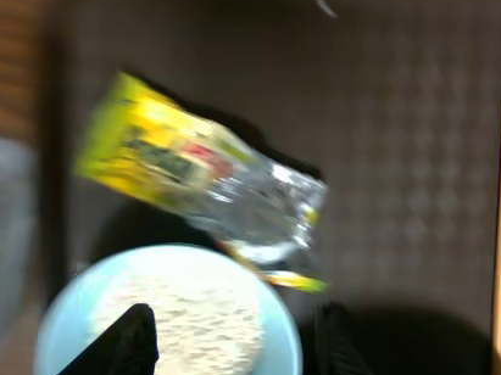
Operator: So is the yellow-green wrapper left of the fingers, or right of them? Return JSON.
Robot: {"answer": "left"}
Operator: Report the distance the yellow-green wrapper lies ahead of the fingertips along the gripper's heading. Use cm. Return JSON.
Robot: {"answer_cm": 11.7}
